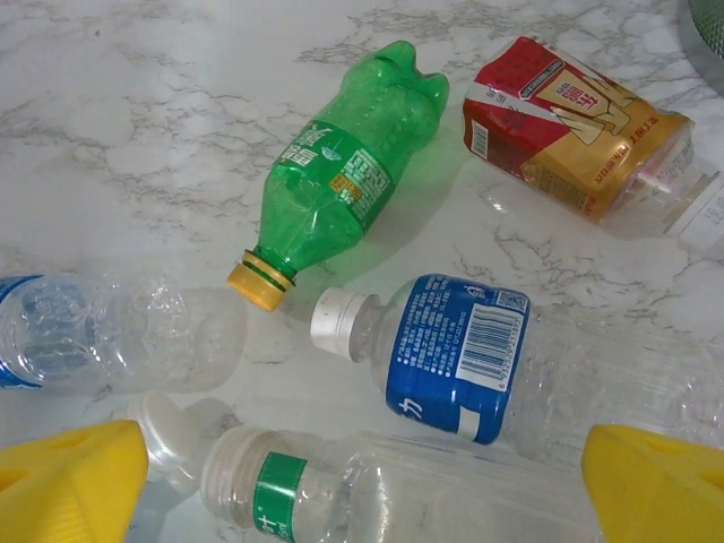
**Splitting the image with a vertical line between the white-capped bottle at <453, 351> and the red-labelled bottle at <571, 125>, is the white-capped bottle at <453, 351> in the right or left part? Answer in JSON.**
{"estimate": "left"}

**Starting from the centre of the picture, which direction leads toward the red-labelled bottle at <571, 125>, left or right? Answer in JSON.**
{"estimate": "right"}

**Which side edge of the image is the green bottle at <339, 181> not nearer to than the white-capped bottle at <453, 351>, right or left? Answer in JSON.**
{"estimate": "right"}

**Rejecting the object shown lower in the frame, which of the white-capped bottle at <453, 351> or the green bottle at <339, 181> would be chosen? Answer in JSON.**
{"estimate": "the green bottle"}

